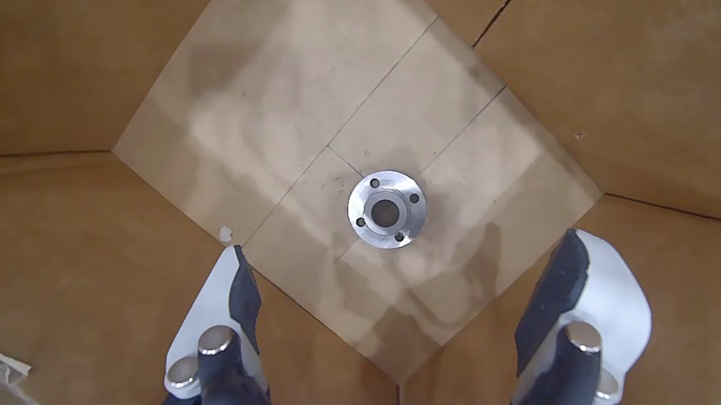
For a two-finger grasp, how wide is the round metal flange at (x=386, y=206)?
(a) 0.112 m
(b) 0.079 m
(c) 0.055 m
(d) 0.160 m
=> (c) 0.055 m
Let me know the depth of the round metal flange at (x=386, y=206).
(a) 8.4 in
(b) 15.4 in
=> (a) 8.4 in
